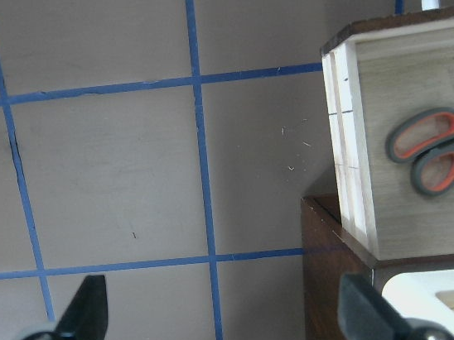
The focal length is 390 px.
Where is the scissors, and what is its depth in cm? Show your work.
Location: (422, 141)
Endpoints: (420, 113), (420, 192)
Span in the image = 192 − 113 = 79 px
True span ≈ 7.2 cm
Depth = focal length × true span / span in the image = 390 × 7.2 / 79 = 35.5 cm
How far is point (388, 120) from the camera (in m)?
0.359
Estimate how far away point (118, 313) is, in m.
0.542
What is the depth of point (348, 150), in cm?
34.1
